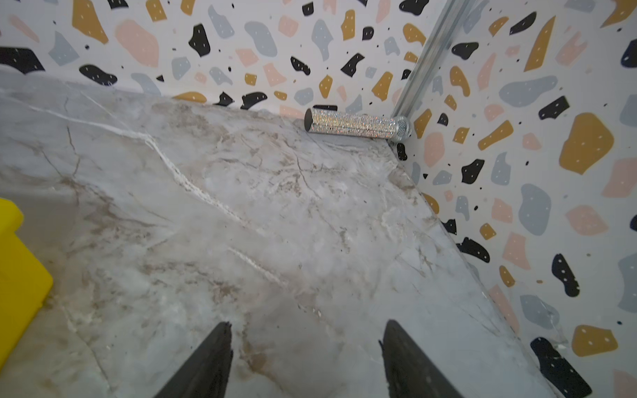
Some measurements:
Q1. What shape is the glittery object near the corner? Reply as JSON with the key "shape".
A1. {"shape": "cylinder"}

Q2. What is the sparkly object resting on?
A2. It is resting on the marble-patterned surface, near the back corner.

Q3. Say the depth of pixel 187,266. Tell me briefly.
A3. Pixel 187,266 sits 8.2 inches from the camera.

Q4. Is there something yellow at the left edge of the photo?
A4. Yes, part of a bright yellow object is visible at the left edge.

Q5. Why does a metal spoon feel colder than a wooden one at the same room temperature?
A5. Metal conducts heat away from your hand faster than wood does, so it feels colder.

